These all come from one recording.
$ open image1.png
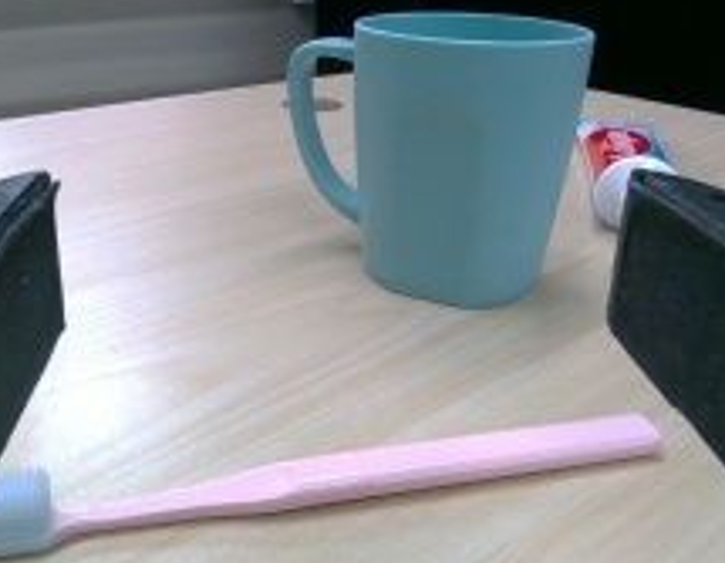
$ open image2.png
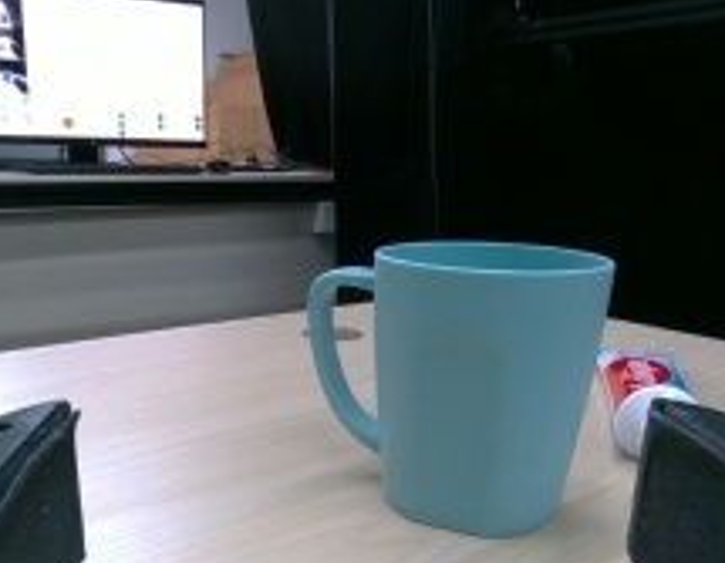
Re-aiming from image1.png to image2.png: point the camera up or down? Up.
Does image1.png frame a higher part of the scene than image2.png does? No.
